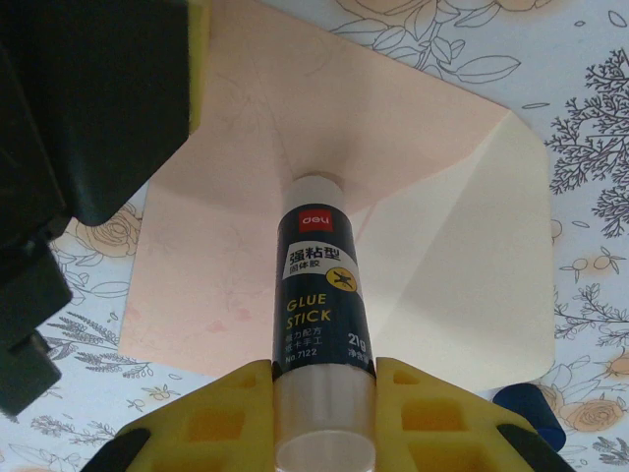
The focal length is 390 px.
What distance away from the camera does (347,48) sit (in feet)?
0.41

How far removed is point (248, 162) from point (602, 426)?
235mm

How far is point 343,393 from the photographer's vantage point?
0.07 metres

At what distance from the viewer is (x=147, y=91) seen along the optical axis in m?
0.09

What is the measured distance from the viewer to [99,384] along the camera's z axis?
198 mm

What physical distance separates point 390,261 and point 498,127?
64 mm

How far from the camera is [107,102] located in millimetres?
77

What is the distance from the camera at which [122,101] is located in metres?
0.08

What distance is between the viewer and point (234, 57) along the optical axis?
125mm

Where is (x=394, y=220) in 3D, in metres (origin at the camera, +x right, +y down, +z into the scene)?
(0.030, -0.006, 0.151)

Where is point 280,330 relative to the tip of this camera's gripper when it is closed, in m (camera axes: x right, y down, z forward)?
(-0.010, -0.014, -0.005)

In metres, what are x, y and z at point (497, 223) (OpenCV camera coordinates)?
(0.072, -0.005, 0.152)

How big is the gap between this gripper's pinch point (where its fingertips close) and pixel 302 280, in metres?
0.03

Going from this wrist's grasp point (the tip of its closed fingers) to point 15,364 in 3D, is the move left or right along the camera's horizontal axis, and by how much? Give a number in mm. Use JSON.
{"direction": "left", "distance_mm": 51}

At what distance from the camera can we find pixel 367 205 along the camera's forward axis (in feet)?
0.49

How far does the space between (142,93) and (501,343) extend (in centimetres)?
18.0

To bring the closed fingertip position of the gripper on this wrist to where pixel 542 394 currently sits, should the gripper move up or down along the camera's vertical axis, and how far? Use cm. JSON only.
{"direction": "down", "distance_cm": 4.5}

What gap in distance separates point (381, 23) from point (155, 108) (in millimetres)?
76

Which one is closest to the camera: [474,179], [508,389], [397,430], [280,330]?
[397,430]

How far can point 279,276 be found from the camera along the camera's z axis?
0.10 metres

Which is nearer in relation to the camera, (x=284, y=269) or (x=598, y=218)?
(x=284, y=269)

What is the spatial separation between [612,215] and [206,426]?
0.17m

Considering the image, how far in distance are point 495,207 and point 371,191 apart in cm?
4.9

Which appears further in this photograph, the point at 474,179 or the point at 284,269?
the point at 474,179

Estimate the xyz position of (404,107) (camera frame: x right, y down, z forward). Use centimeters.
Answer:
(3.0, -4.4, 13.2)

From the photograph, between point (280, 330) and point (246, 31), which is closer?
point (280, 330)

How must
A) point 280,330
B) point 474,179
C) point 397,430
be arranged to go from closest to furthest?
point 397,430
point 280,330
point 474,179
